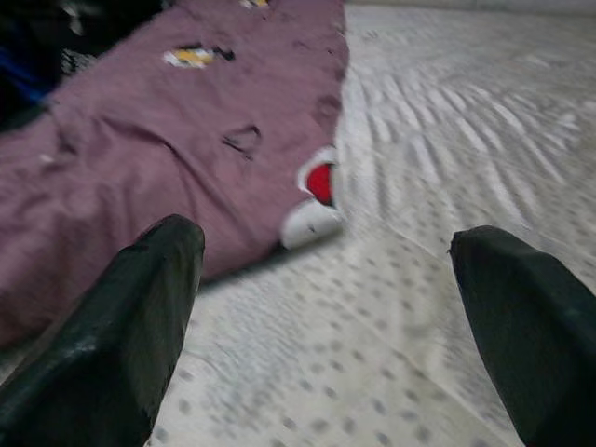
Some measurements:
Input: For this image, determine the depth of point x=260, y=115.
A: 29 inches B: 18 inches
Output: B: 18 inches
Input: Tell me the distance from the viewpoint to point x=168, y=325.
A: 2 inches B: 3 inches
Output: B: 3 inches
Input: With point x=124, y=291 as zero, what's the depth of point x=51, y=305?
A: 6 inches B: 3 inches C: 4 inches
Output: A: 6 inches
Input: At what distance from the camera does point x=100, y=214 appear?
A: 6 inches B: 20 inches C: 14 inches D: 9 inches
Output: D: 9 inches
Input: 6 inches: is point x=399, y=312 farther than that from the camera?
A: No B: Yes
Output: B: Yes
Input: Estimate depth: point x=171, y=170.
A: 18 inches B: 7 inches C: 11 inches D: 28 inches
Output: C: 11 inches
